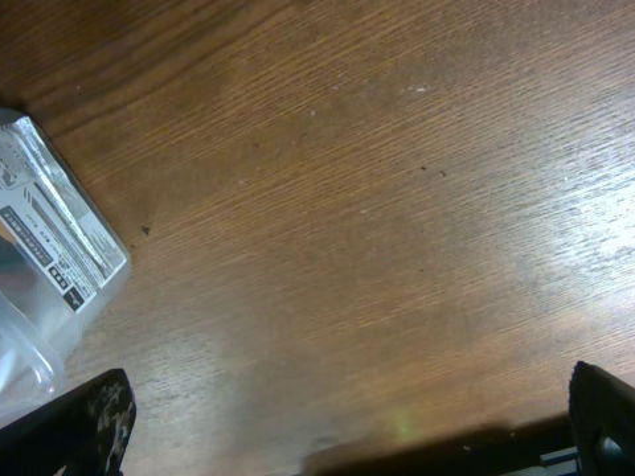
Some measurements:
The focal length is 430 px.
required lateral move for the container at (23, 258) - Left
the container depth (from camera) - 7.5 inches
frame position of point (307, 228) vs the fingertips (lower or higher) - Higher
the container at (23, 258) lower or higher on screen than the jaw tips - Higher
